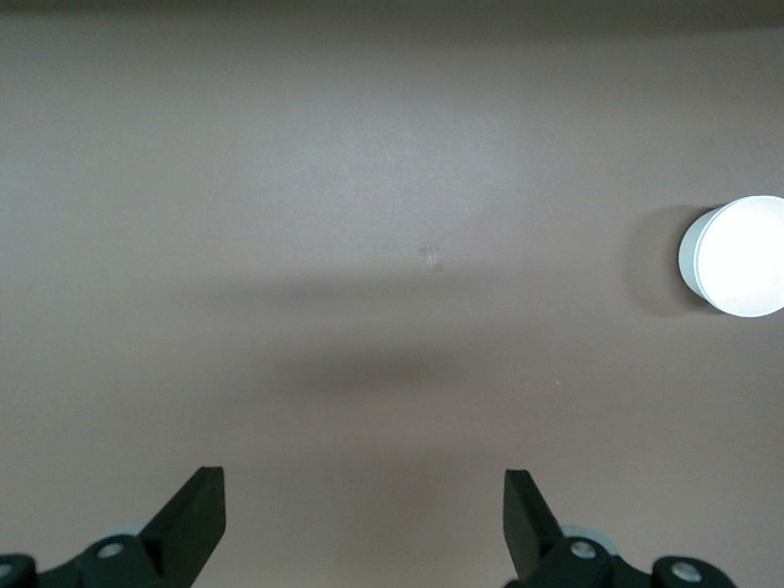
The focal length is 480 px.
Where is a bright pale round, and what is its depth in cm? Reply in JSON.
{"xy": [734, 257], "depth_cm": 50.4}
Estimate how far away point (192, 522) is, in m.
0.127
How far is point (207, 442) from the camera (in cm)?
53.3
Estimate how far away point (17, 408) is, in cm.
52.0
